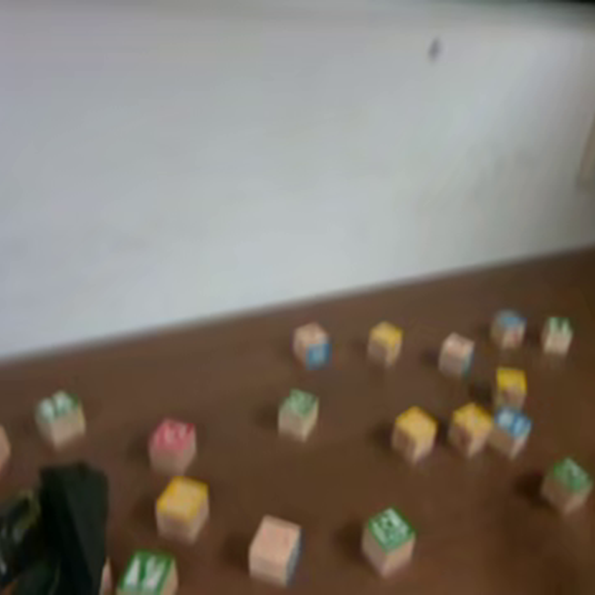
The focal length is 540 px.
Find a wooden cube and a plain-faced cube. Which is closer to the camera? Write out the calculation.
Wooden cube: pixel (278, 536), depth ≈ 41.3 cm
Plain-faced cube: pixel (569, 481), depth ≈ 48.9 cm
Compare the depths: 41.3 < 48.9
Answer: wooden cube
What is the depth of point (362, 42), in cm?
60.8
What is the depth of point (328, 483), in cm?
49.8
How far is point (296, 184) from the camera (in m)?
0.658
